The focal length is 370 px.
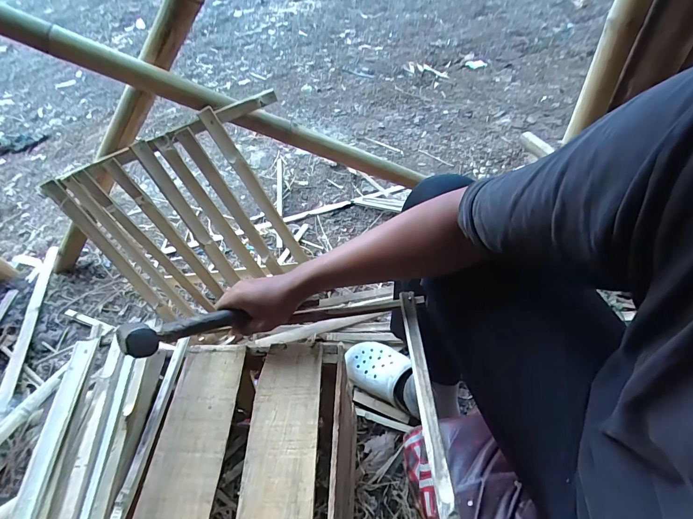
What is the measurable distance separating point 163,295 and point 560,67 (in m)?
1.83

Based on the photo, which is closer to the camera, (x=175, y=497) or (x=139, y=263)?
(x=175, y=497)

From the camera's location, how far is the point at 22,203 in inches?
58.03

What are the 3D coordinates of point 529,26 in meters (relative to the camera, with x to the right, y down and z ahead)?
(0.944, -1.204, 1.904)

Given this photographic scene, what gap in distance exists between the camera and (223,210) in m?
0.81

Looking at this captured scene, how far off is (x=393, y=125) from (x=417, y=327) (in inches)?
49.68

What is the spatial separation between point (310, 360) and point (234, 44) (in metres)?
2.50

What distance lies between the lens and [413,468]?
1.874 ft

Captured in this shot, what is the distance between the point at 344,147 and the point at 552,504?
71.5 centimetres

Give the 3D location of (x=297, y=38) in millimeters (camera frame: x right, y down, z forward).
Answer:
(-318, -1440, 2394)

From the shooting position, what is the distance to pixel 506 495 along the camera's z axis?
495 mm

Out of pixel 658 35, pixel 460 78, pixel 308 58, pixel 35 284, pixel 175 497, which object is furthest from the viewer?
pixel 308 58

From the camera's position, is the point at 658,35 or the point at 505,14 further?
the point at 505,14

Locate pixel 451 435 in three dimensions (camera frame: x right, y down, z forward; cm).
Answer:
(16.2, 27.2, 56.9)

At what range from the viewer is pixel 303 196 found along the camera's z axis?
134.9 centimetres

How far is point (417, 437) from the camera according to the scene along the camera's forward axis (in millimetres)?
598

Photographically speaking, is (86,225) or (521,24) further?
(521,24)

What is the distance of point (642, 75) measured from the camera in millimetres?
756

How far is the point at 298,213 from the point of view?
4.188 feet

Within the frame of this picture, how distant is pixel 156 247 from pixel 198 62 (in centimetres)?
198.7

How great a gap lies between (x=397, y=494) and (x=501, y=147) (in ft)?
3.90

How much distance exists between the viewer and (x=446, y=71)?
1796 mm

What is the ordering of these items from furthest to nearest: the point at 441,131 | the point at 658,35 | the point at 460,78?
the point at 460,78 > the point at 441,131 > the point at 658,35
